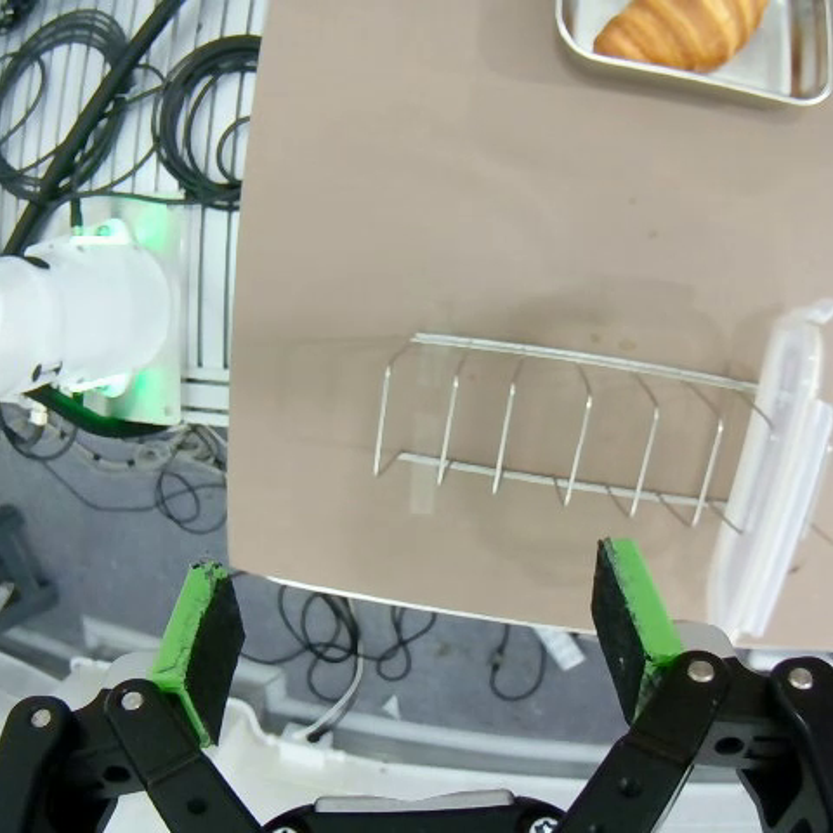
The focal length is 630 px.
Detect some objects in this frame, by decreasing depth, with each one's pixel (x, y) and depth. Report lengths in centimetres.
1. metal tray: [788, 59]; 34.7 cm
2. croissant: [693, 35]; 32.0 cm

